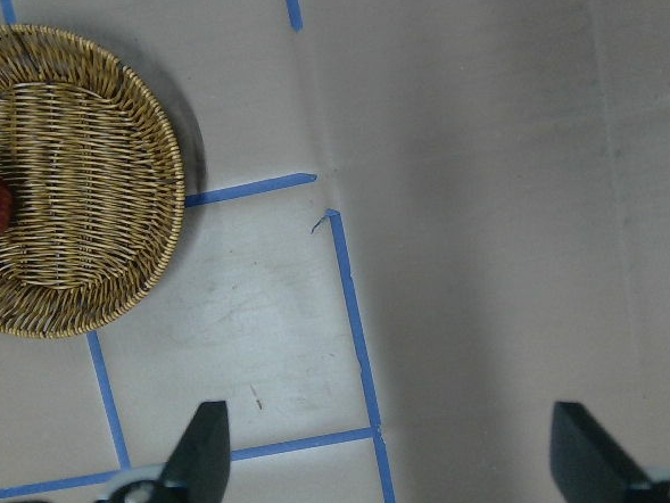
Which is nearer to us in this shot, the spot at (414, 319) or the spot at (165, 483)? spot at (165, 483)
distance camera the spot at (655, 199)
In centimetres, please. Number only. 44.5
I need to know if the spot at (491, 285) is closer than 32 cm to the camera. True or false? False.
